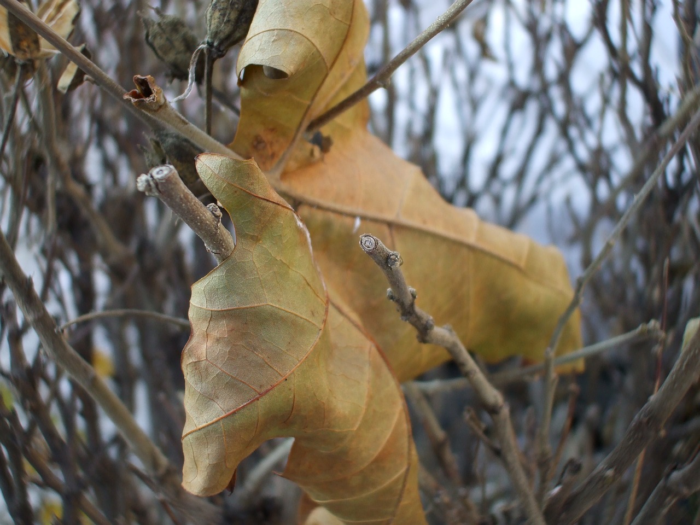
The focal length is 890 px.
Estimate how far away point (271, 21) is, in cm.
21.9
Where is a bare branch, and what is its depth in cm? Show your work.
Position in the image: (189, 209)
Opposite edges: (150, 170), (232, 251)
Size in the image = √((232 − 150)² + (251 − 170)²) = 115 px
True size ≈ 2.5 cm
Depth = focal length × true size ÷ size in the image = 890 × 2.5 ÷ 115 = 19.3 cm
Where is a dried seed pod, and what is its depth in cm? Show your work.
Position in the image: (172, 44)
Opposite edges: (153, 7), (198, 81)
Size in the image = √((198 − 153)² + (81 − 7)²) = 87 px
True size ≈ 2.3 cm
Depth = focal length × true size ÷ size in the image = 890 × 2.3 ÷ 87 = 23.5 cm
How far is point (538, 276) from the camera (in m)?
0.311
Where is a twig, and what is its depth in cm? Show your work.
Position in the image: (560, 360)
Opposite edges: (424, 391), (660, 330)
Size in the image = √((660 − 424)² + (391 − 330)²) = 244 px
True size ≈ 8.1 cm
Depth = focal length × true size ÷ size in the image = 890 × 8.1 ÷ 244 = 29.5 cm
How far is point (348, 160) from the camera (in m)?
0.266
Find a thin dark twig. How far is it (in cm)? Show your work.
Position in the image: (127, 314)
Opposite edges: (58, 327), (188, 320)
Size in the image = √((188 − 58)² + (327 − 320)²) = 130 px
True size ≈ 3.8 cm
Depth = focal length × true size ÷ size in the image = 890 × 3.8 ÷ 130 = 26.0 cm
